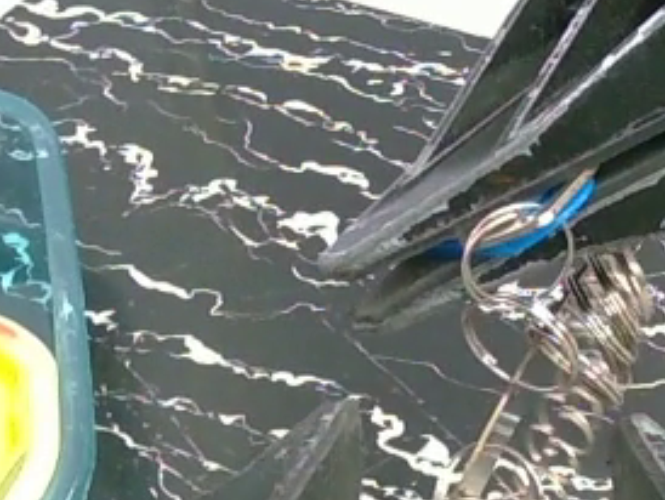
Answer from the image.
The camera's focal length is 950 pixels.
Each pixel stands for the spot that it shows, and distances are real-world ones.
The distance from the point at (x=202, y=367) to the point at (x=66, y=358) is 0.11 meters.
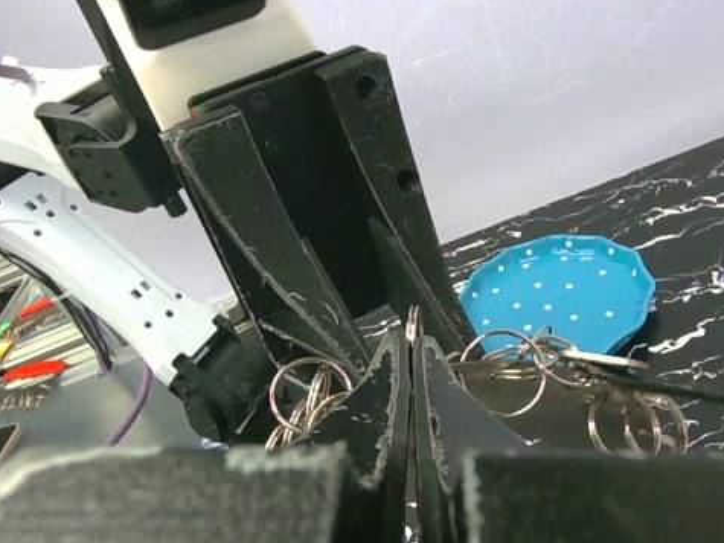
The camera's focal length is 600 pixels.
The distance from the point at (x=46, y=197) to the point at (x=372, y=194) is 0.39 meters.
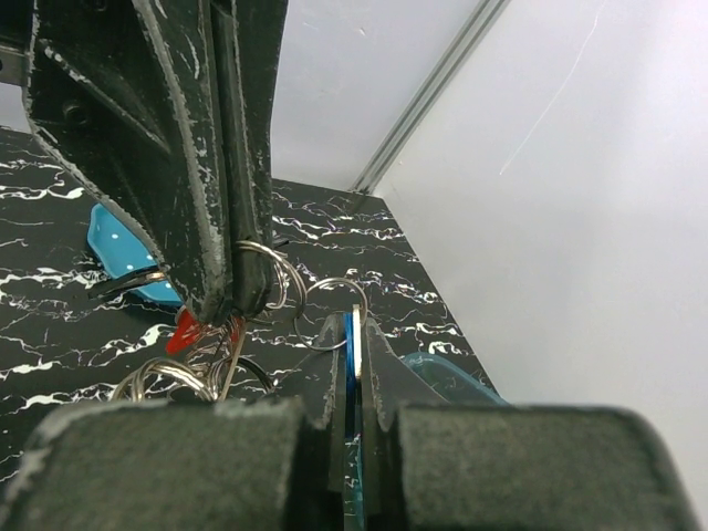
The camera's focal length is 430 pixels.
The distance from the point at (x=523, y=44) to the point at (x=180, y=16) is 0.75 meters.
